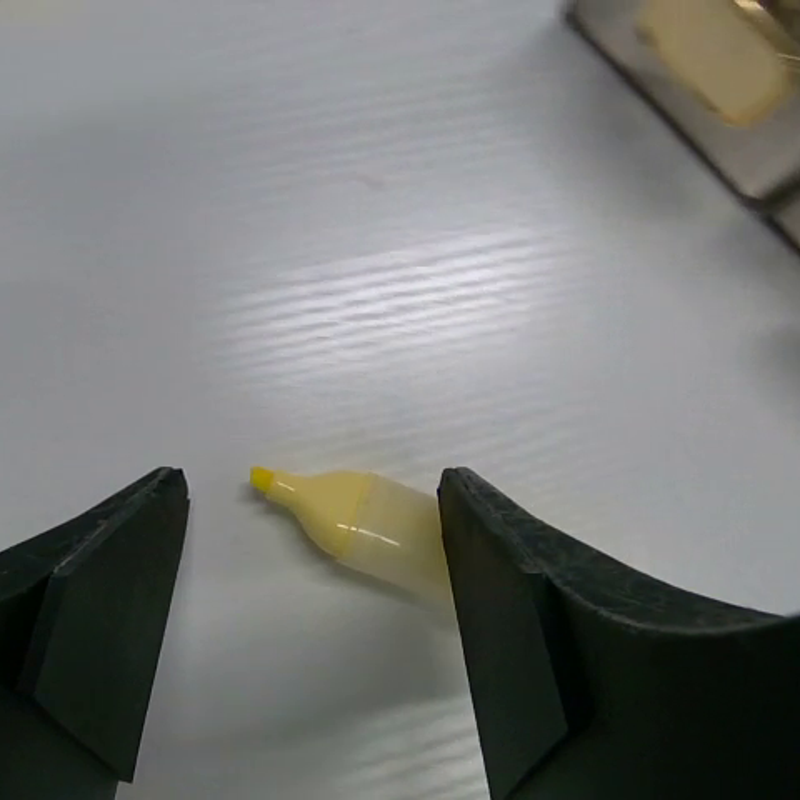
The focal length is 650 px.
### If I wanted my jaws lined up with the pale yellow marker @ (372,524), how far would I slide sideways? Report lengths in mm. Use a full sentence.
The lateral offset of the pale yellow marker @ (372,524) from the gripper fingertips is 14 millimeters to the right.

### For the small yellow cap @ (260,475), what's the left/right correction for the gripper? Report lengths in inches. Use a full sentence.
Measured left/right from the fingertips, the small yellow cap @ (260,475) sits 0.4 inches to the left.

